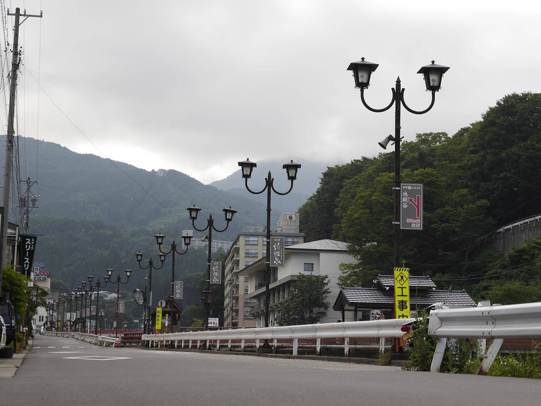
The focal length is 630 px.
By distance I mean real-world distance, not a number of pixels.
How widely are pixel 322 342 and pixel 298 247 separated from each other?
5243 cm

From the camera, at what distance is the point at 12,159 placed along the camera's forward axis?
87.2ft

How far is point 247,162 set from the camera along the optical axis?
2616 cm

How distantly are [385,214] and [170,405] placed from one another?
2251 inches

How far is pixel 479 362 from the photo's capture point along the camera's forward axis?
8.48 meters

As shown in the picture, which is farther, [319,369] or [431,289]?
[431,289]

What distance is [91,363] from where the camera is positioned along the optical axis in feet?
40.4

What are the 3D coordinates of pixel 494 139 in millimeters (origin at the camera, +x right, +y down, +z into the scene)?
(21962, -6271, 62188)

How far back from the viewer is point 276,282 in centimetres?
7275

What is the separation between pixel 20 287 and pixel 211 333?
25.3 feet

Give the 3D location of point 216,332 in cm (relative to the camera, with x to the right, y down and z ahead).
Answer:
(-208, 499, 2433)

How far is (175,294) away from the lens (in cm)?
5103

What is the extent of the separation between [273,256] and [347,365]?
2247cm

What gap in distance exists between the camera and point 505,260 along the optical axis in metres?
54.7

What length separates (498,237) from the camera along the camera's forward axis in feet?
199

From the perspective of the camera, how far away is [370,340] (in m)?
13.4

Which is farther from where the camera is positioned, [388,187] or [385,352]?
[388,187]

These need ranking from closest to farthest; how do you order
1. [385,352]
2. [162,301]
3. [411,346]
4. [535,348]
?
[535,348]
[411,346]
[385,352]
[162,301]

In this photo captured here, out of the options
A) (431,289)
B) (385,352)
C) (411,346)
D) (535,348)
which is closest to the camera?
(535,348)

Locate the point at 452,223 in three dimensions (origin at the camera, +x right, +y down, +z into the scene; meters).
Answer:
(17.19, 1.89, 59.91)

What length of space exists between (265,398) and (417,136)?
3029 inches

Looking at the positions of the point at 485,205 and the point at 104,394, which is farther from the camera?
the point at 485,205

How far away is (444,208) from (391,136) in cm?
4515
